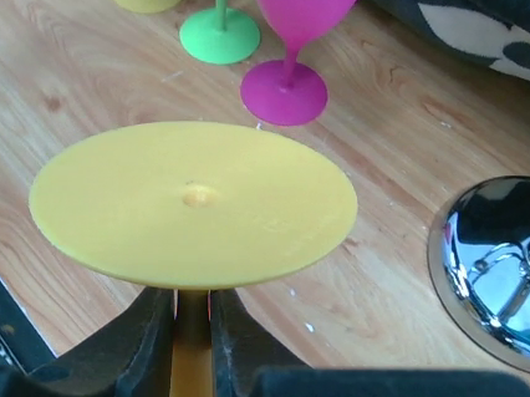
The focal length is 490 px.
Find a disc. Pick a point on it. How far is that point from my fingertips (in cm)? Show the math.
Where the fingertips would meet: at (193, 285), depth ≈ 14.9 cm
Disc: at (174, 205), depth ≈ 11.0 cm
Forward = object depth − fingertip depth = 11.0 − 14.9 = -3.9 cm
Right of the fingertips ≈ -0.2 cm
Down from the fingertips ≈ -2.3 cm
Straight-line distance = √(forward² + right² + down²) = √((-3.9)² + (-0.2)² + (-2.3)²) = 4.5 cm
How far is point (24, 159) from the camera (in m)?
0.381
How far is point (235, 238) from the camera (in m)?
0.100
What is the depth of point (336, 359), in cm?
31.3
